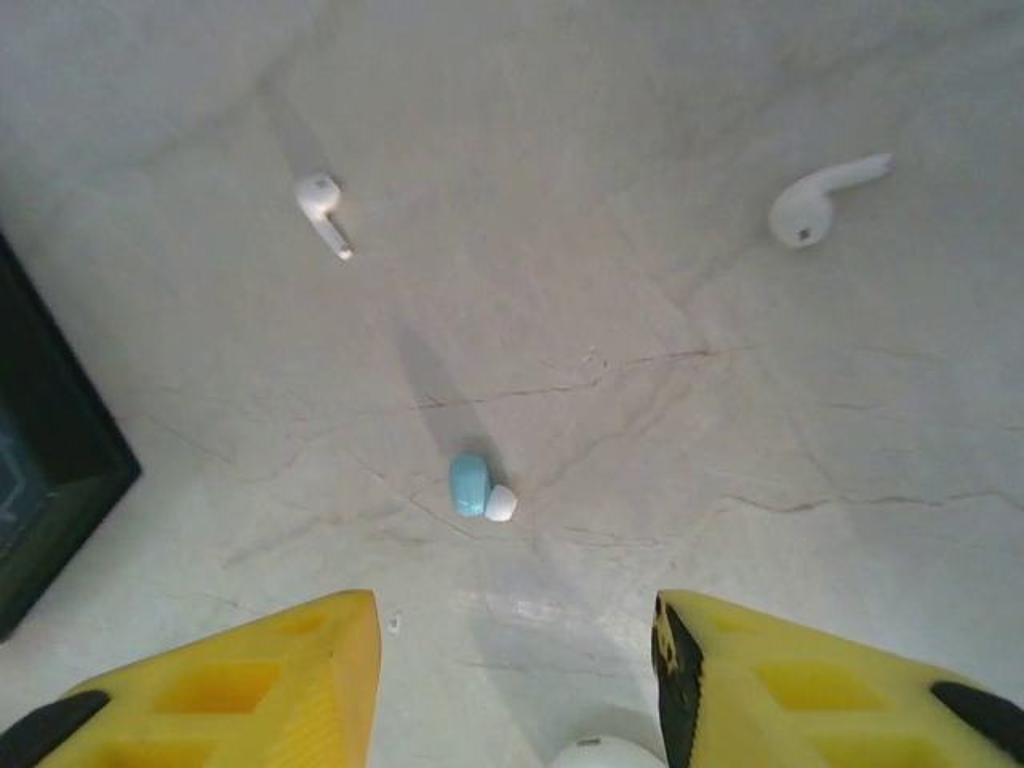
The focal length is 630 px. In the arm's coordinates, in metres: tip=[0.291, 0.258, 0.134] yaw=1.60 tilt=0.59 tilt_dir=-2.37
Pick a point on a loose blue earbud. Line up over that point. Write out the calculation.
Loose blue earbud: pixel (469, 484)
Where the gripper would land: (664, 482)
Error right in the picture ~ -0.064 m
Error up in the picture ~ -0.002 m
Picture right, in the arm's axes = (cos(yaw), sin(yaw)) = (cos(1.60), sin(1.60)) = (-0.029, 1.000)
Picture up, in the arm's axes = (-sin(yaw), cos(yaw)) = (-1.000, -0.029)
Move = error right * picture right + error up * picture up = -0.064 * (-0.029, 1.000) + (-0.002) * (-1.000, -0.029) = (0.004, -0.064) m
Goal = tip + move = (0.291, 0.258) + (0.004, -0.064) = (0.295, 0.194) m
Distance to move = sqrt(0.004**2 + (-0.064)**2) = 0.064 m
Already lined up (within 0.02 m)? 0.064 >= 0.02, so no
